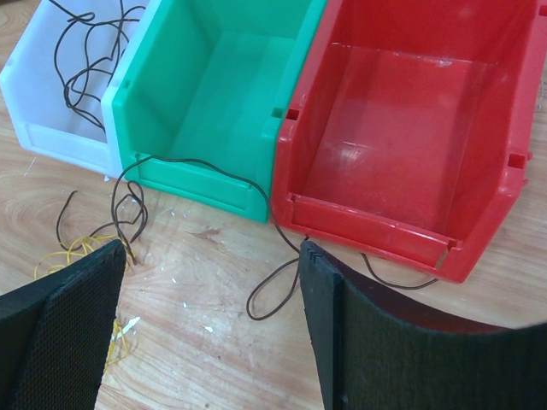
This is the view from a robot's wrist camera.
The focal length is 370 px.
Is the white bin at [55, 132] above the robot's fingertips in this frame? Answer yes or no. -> Yes
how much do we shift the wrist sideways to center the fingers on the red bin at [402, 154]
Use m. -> 0.133 m right
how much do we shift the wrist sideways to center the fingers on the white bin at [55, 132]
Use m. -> 0.140 m left
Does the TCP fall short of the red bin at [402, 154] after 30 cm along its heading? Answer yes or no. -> No
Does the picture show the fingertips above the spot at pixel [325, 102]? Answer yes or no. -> No
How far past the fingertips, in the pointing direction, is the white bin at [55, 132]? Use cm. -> Approx. 16.4 cm
